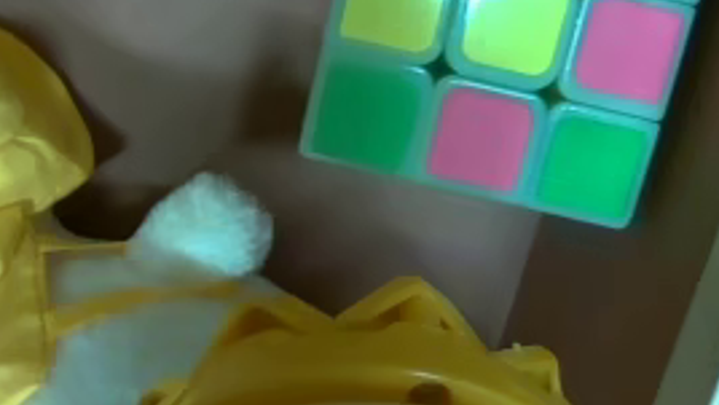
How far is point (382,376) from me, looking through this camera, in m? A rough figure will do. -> About 0.08 meters from the camera.
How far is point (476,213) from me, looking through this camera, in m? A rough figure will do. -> About 0.20 meters from the camera.
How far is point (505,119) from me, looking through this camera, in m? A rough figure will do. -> About 0.14 meters from the camera.
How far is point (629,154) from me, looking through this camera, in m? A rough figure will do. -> About 0.14 meters from the camera.
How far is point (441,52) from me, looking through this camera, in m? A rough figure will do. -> About 0.14 meters from the camera.
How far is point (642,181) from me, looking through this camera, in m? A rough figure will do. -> About 0.15 meters from the camera.
